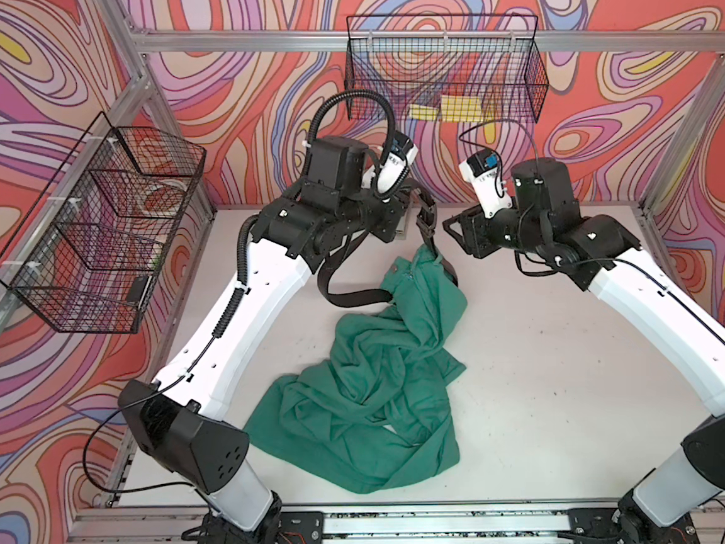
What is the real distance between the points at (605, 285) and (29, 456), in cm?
84.2
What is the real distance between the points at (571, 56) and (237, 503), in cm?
99.9
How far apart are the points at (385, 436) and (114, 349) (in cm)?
54.3
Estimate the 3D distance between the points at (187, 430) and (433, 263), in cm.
54.2
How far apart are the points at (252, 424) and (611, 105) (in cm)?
102.4
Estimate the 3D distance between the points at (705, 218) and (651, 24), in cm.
44.1
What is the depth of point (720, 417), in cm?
45.2
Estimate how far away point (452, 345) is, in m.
0.95
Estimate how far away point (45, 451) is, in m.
0.71
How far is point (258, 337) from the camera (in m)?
0.47
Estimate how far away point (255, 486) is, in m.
0.61
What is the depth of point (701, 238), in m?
1.06
